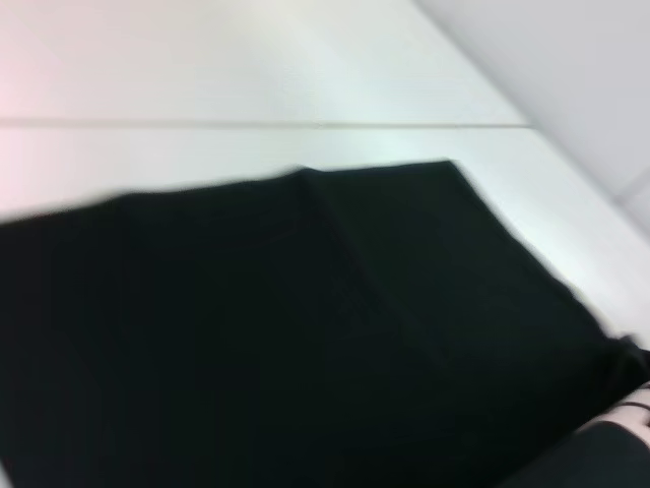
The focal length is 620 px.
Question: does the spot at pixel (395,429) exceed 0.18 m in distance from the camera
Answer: Yes

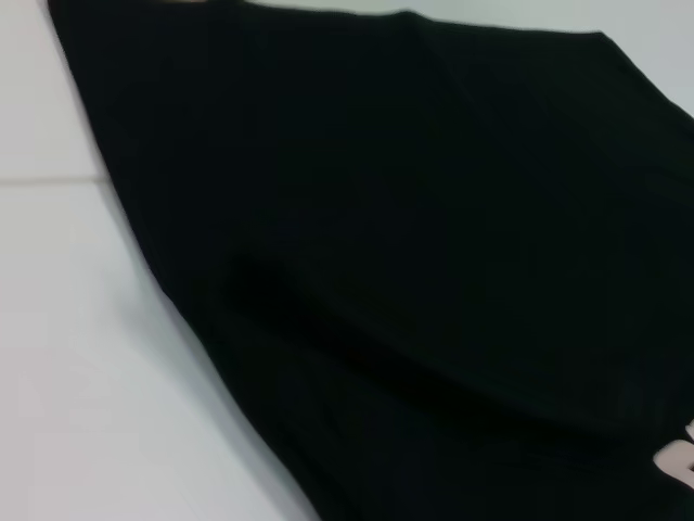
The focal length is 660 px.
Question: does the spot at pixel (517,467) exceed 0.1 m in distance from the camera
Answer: Yes

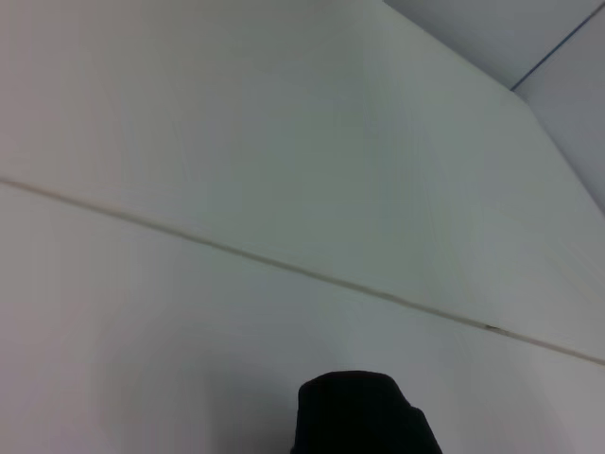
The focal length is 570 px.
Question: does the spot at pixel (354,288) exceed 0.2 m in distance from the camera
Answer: Yes

